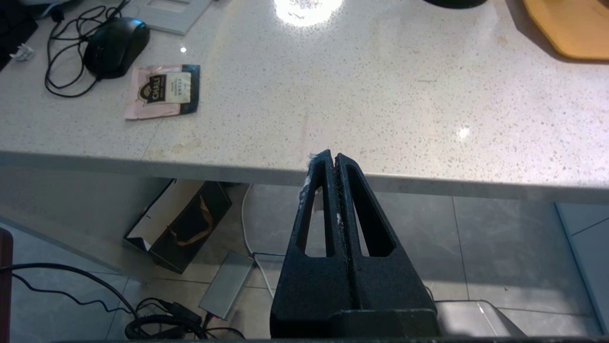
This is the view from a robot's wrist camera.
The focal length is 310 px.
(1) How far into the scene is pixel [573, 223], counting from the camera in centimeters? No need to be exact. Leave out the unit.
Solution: 114
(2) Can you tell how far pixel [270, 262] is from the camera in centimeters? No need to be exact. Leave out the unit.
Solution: 120
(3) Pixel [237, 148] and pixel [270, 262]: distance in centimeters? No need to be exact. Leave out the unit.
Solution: 90
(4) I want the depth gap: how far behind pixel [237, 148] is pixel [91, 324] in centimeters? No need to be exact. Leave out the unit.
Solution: 71
